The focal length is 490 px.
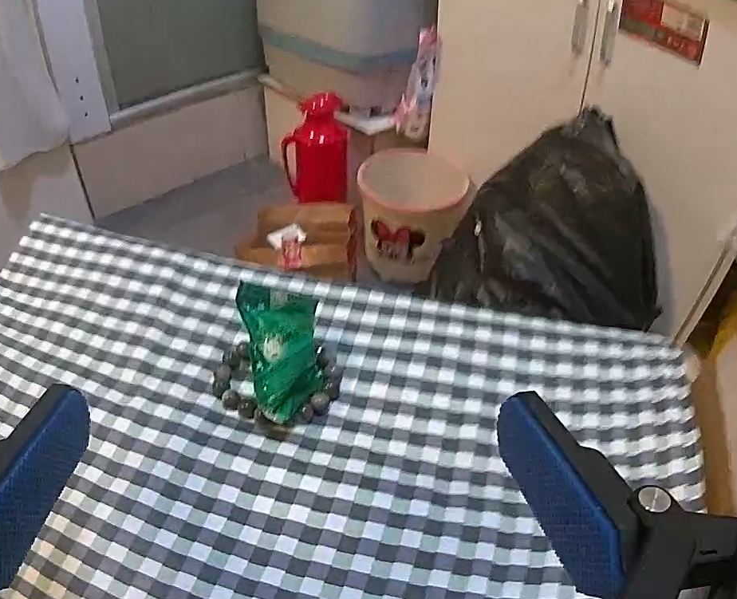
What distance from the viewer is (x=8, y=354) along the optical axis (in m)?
0.294

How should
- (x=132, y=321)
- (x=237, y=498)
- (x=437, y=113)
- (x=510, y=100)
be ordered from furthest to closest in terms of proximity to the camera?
(x=437, y=113) → (x=510, y=100) → (x=132, y=321) → (x=237, y=498)

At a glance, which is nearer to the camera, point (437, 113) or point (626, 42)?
point (626, 42)

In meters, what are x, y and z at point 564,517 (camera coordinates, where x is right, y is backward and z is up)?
(0.039, -0.084, -0.043)

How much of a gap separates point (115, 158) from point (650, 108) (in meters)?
1.262

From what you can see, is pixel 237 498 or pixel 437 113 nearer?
pixel 237 498

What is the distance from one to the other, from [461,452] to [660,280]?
691 mm

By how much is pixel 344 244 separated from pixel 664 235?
0.562m

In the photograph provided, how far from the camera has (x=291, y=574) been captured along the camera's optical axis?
0.221 meters

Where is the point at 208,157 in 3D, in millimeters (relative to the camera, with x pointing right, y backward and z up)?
(-471, -1369, 420)

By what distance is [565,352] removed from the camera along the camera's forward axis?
32.8 centimetres

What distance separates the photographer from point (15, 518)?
0.217 ft

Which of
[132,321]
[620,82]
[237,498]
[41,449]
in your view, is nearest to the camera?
[41,449]

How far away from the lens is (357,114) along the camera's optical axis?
1.090 metres

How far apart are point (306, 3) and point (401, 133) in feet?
1.246

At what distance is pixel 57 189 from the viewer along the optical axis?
1.079 metres

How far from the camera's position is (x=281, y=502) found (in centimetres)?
24.9

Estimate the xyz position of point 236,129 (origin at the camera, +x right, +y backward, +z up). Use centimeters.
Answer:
(-38.8, -137.4, 50.6)

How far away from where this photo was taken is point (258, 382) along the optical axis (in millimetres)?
275

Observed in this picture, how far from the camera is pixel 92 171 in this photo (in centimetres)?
114.8

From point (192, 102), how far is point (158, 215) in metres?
0.336

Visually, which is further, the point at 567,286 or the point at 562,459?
the point at 567,286

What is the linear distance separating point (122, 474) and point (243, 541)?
82 mm
